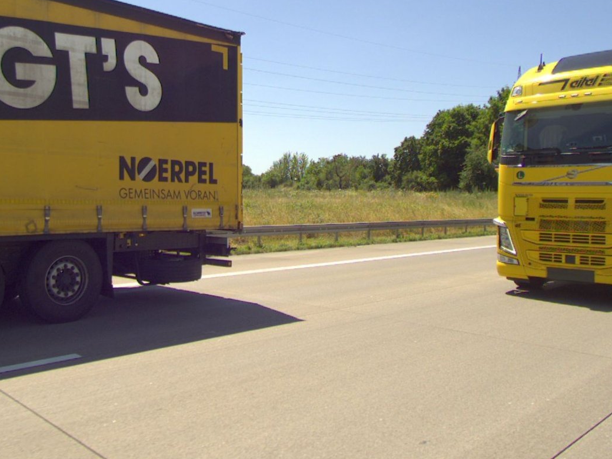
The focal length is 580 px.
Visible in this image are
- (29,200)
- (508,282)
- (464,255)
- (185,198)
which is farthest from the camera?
(464,255)

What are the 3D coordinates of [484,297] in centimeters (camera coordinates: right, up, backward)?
(262, -98, -958)

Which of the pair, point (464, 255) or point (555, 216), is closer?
point (555, 216)

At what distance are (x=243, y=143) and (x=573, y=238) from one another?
17.3 feet

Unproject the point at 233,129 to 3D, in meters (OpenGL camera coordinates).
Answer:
(-1.12, 1.48, -8.84)

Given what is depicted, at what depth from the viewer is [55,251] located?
23.4ft

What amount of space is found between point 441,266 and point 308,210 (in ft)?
39.9

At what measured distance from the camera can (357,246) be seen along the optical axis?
1933cm

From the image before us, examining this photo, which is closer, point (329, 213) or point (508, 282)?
point (508, 282)

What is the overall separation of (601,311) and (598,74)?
3.54 meters

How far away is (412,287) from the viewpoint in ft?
34.6

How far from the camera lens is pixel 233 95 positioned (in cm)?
879

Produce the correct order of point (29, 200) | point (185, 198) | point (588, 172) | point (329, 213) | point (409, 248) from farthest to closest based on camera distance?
1. point (329, 213)
2. point (409, 248)
3. point (588, 172)
4. point (185, 198)
5. point (29, 200)

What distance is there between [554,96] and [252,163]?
16.1ft

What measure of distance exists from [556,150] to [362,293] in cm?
375

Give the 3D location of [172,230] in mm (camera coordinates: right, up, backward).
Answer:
(-2018, -17, -8659)

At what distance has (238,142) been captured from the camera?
8940 mm

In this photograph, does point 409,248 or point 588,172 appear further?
point 409,248

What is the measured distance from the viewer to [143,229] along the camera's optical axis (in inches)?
307

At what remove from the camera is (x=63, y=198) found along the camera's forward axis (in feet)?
21.7

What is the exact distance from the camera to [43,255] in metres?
7.00

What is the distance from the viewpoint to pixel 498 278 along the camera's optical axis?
12.1 meters

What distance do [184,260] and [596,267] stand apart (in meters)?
6.21
